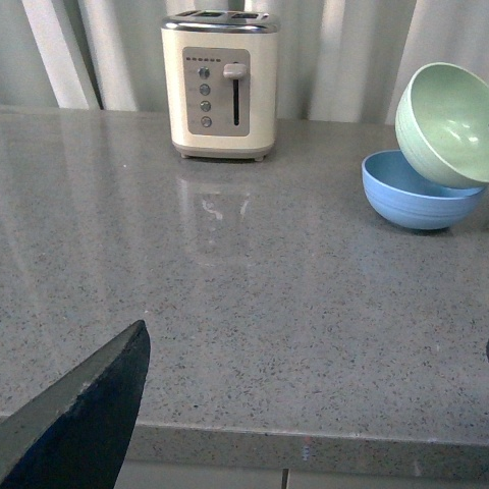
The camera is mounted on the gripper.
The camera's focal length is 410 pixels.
the green bowl at pixel (x=447, y=107) ahead of fingertips along the tool axis	39.9 centimetres
the green bowl at pixel (x=447, y=107) left or right of hand	right
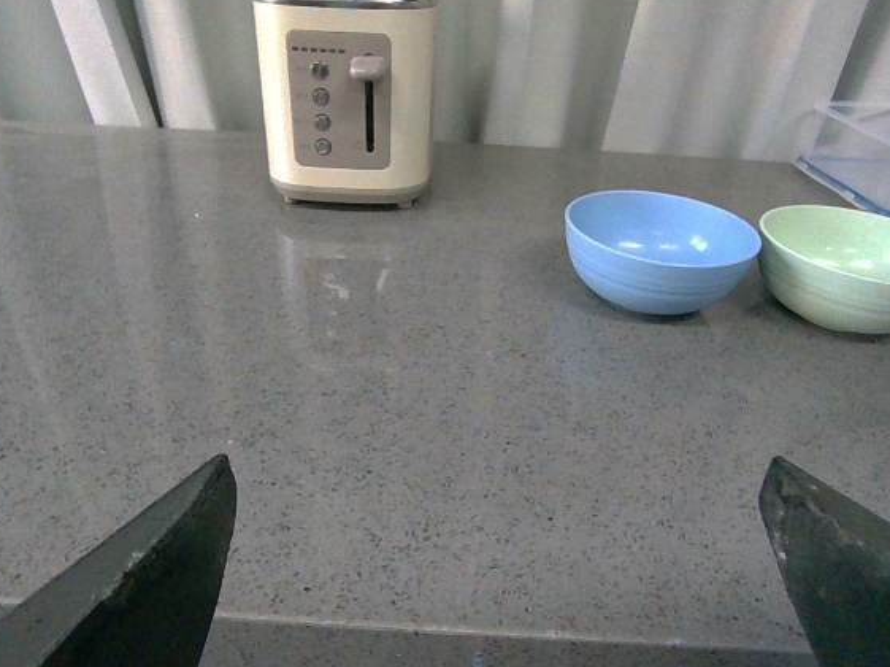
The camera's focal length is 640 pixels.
the green bowl at pixel (x=854, y=288) ahead of fingertips along the tool axis	27.5 centimetres
the green bowl at pixel (x=854, y=288) left or right of hand	right
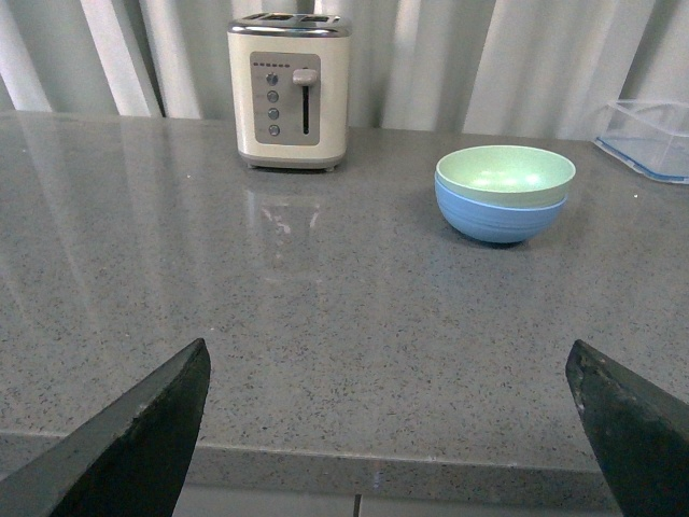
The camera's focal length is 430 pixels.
the green bowl at pixel (x=515, y=177) ahead of fingertips along the tool axis	38.6 centimetres
the green bowl at pixel (x=515, y=177) left or right of hand	right
